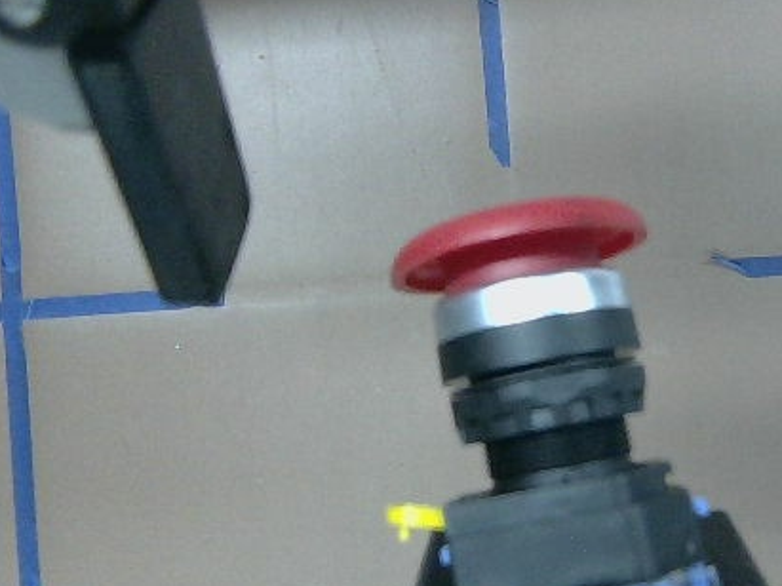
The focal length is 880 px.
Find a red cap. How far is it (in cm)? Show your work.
Location: (562, 233)
Opposite edges: (393, 266), (639, 217)
Apparent span = √((639 - 393)² + (266 - 217)²) = 251 px
Actual span ≈ 3.7 cm
Depth = focal length × actual span / apparent span = 880 × 3.7 / 251 = 13.0 cm
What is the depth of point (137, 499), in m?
0.426
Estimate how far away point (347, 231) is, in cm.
43.0
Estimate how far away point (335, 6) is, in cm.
43.2
